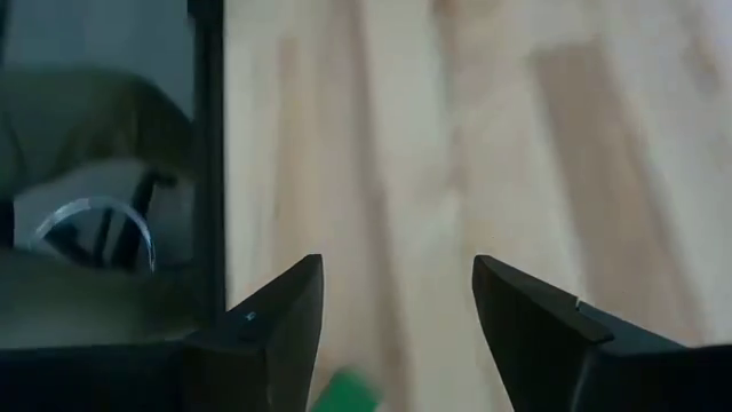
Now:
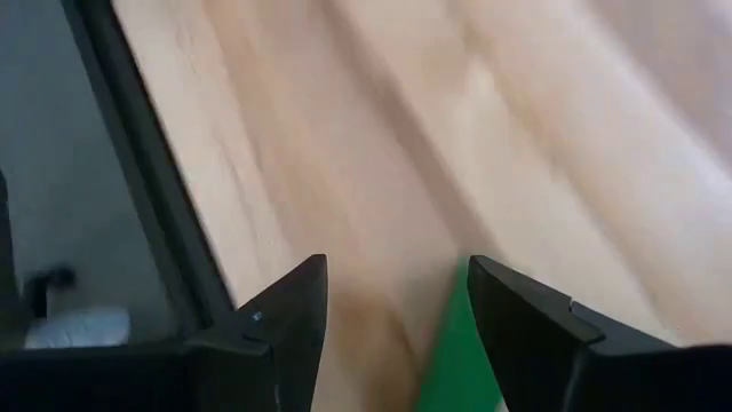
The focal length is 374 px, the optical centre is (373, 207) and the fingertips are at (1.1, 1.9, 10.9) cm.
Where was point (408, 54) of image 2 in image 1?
[406, 172]
